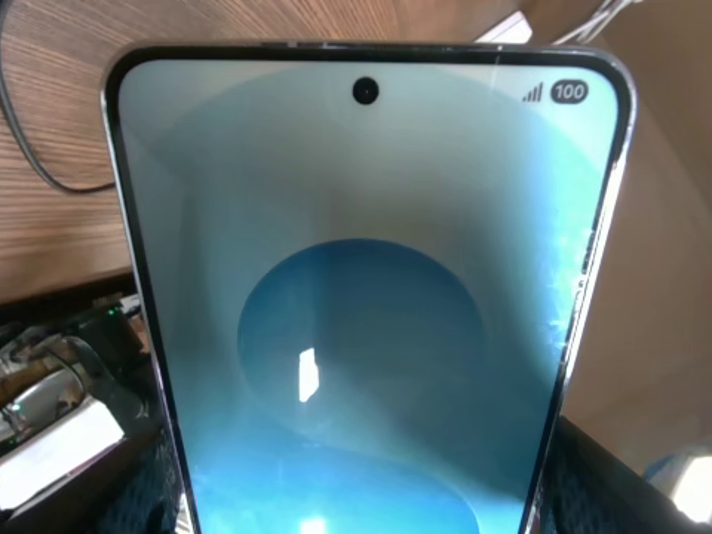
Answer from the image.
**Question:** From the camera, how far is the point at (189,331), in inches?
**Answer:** The point at (189,331) is at a depth of 3.1 inches.

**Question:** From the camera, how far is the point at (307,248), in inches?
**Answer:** The point at (307,248) is at a depth of 2.8 inches.

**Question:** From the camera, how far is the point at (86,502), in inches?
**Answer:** The point at (86,502) is at a depth of 2.4 inches.

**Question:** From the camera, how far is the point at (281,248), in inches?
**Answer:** The point at (281,248) is at a depth of 2.8 inches.

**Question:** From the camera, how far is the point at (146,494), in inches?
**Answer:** The point at (146,494) is at a depth of 2.9 inches.

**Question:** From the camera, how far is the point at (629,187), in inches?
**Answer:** The point at (629,187) is at a depth of 33.9 inches.

